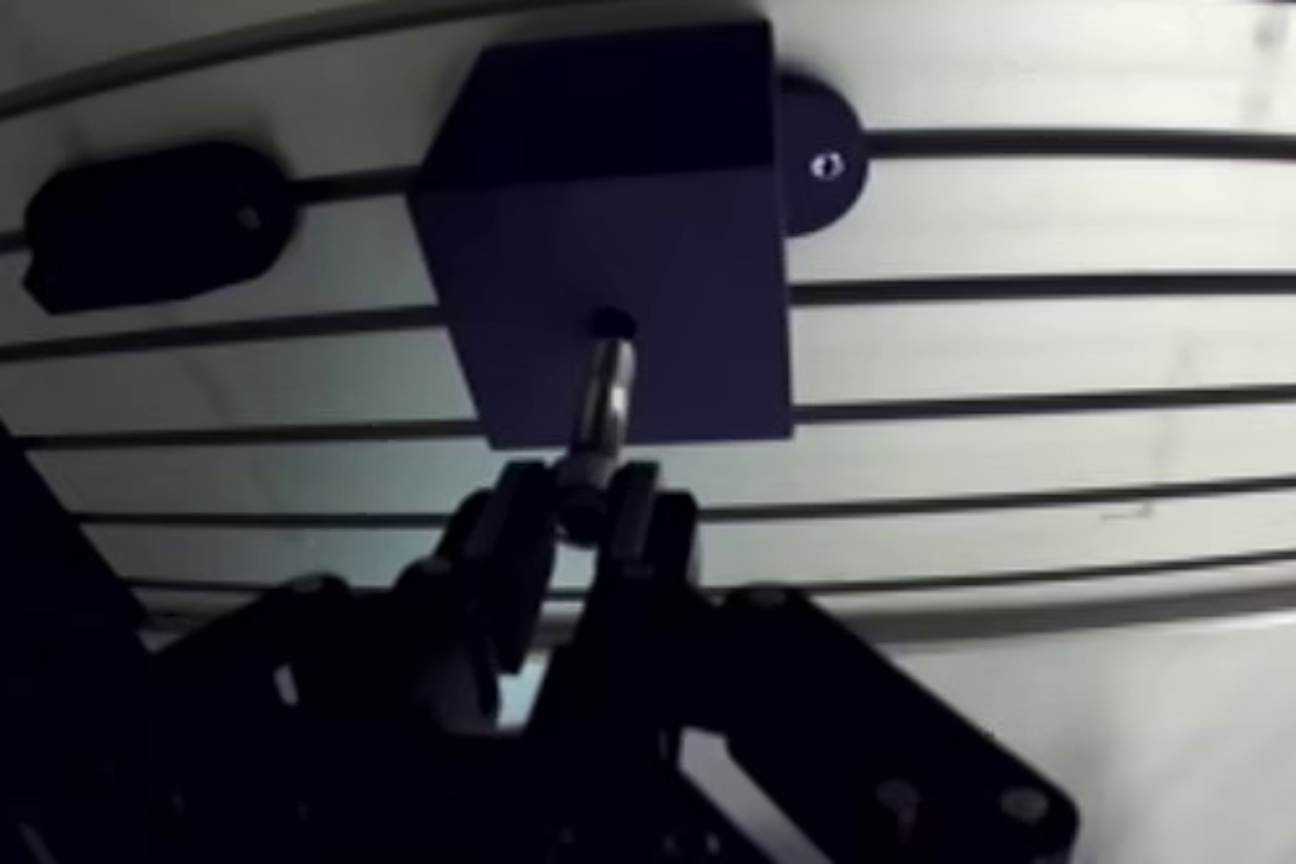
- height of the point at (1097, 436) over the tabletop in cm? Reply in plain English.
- It's 0.0 centimeters up.
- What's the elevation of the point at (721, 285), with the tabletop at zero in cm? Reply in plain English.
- It's 7.0 centimeters up.
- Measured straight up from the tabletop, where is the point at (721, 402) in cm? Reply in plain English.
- Its height is 7.1 centimeters.
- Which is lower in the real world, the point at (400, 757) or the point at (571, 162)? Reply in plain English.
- The point at (571, 162) is lower.
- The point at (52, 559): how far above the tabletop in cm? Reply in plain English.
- Its height is 2.0 centimeters.
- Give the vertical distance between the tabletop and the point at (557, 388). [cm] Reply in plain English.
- Its height is 7.1 centimeters.
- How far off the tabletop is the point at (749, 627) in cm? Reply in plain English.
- Its height is 16.2 centimeters.
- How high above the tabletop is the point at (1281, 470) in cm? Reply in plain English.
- Its height is 0.0 centimeters.
